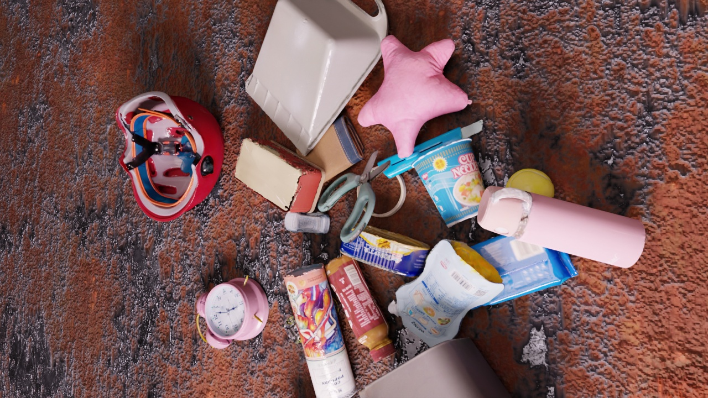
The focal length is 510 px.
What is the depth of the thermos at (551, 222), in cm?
64.9
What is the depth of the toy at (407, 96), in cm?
79.8
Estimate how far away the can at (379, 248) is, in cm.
80.8
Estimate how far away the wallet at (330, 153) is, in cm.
89.1
